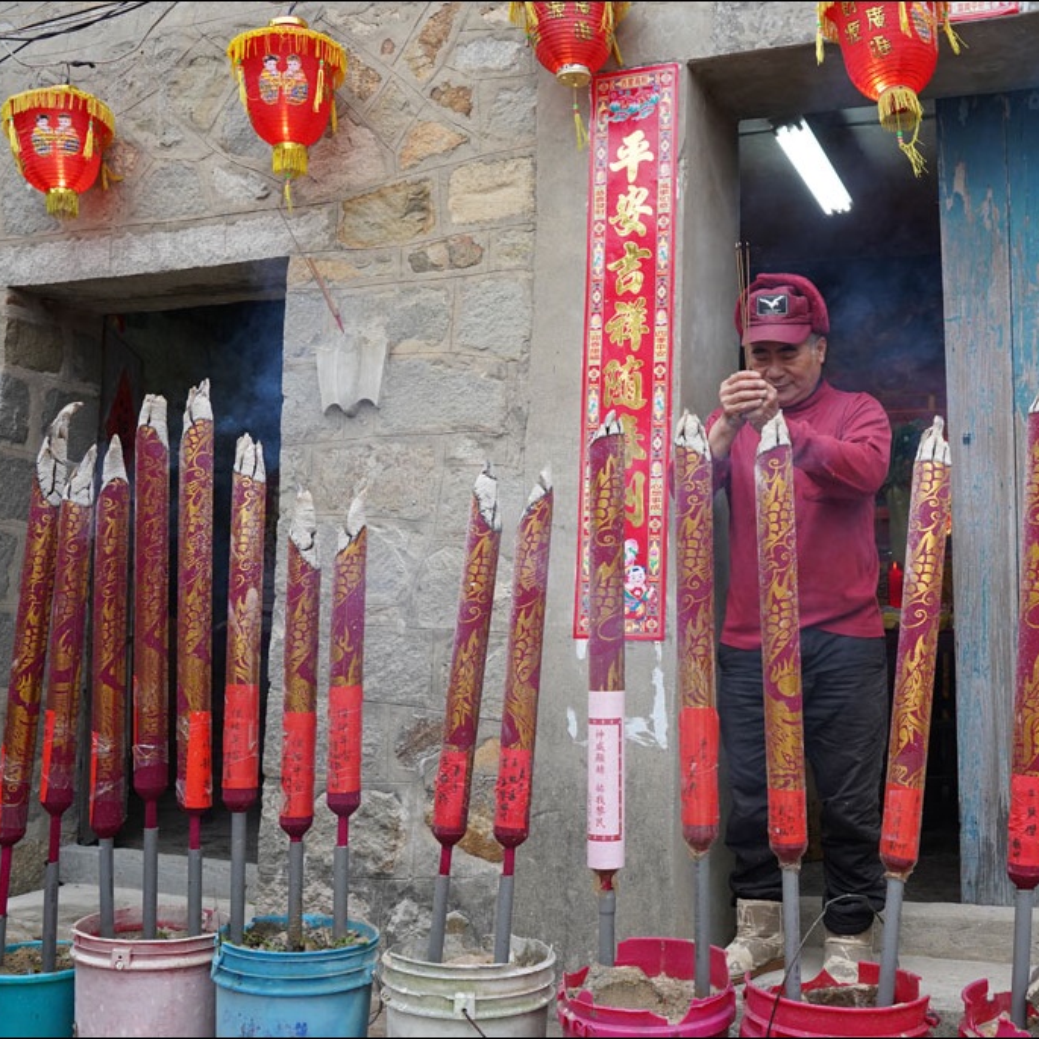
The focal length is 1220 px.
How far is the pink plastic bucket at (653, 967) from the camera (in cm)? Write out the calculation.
Opposite edges: (556, 994), (736, 994)
Physical size ≈ 30.8 cm
Size in the image = 736 - 556 = 180 px
Depth = focal length · physical size / size in the image = 1220 · 30.8 / 180 = 208.8 cm
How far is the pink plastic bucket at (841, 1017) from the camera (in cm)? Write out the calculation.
Opposite edges: (742, 1000), (929, 1000)
Physical size ≈ 30.3 cm
Size in the image = 929 - 742 = 187 px
Depth = focal length · physical size / size in the image = 1220 · 30.3 / 187 = 197.7 cm
